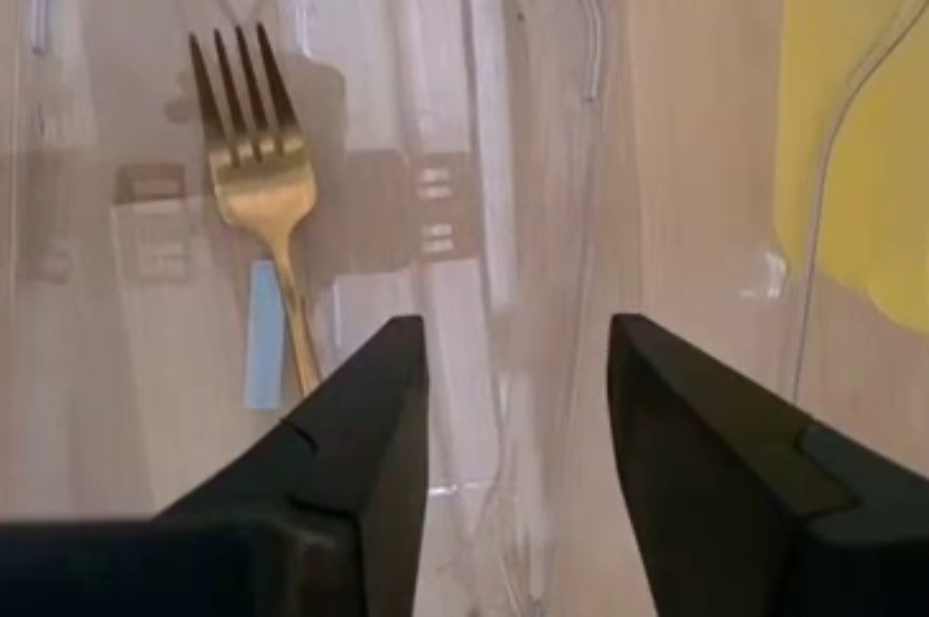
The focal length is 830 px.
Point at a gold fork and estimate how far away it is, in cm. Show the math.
Location: (264, 179)
Endpoints: (226, 220), (315, 198)
Size in the image = sqrt((315 - 226)^2 + (220 - 198)^2) = 92 px
Real size ≈ 2.3 cm
Depth = focal length * real size / size in the image = 830 * 2.3 / 92 = 20.7 cm
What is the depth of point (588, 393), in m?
0.236
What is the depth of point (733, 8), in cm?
22.8
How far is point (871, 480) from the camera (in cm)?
6.4
